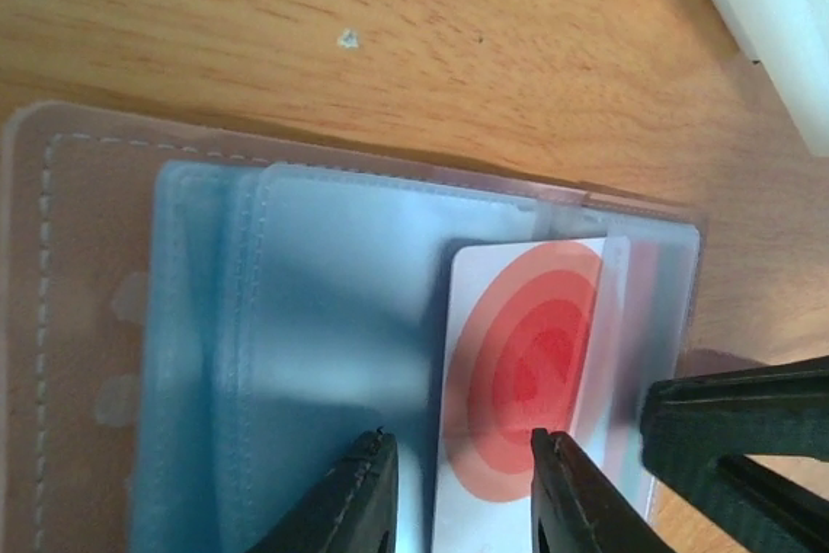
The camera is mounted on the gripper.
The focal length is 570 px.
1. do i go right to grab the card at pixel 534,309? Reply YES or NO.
YES
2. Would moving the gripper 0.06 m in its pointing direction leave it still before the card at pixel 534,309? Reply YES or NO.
NO
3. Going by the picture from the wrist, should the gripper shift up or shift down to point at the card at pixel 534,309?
The gripper should go up.
